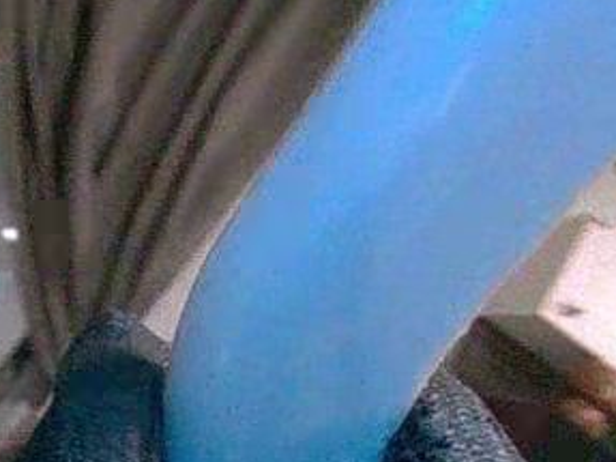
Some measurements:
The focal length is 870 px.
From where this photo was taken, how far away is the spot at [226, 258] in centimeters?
7.6 cm
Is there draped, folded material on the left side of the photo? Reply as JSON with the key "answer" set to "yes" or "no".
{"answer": "yes"}
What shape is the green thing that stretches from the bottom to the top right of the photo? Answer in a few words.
It's blue, not green; long and curved.
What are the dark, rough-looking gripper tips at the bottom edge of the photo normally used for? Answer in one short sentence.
They are used for gripping and holding objects.
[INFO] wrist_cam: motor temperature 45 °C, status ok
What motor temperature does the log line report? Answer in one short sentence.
The log line reports a motor temperature of 45 °C.
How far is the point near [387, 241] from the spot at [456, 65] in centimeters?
1.4 cm
